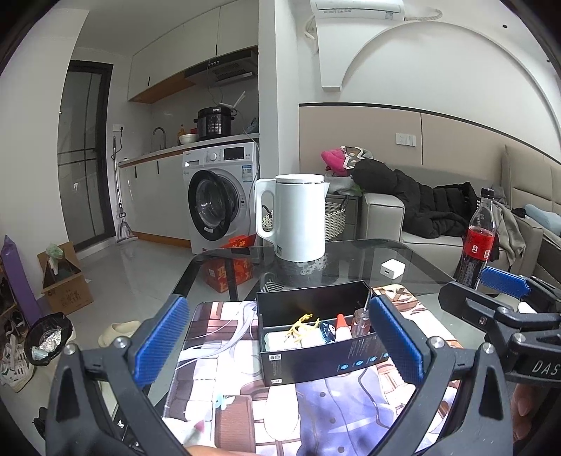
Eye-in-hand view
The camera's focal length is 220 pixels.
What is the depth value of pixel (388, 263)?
Around 0.485 meters.
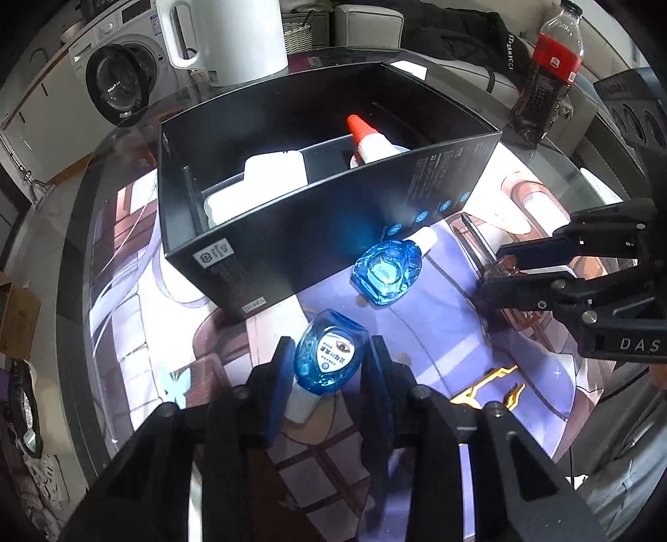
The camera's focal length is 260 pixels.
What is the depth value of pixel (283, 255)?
Around 0.106 meters.
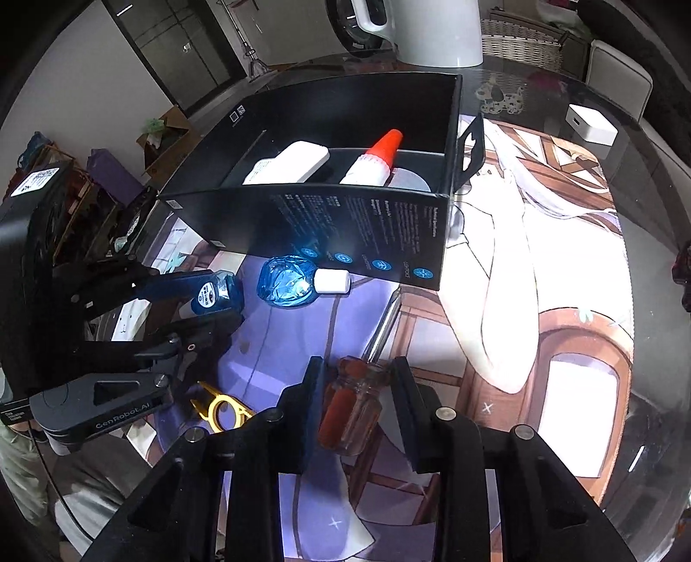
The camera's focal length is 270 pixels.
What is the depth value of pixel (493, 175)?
Around 0.162 meters.
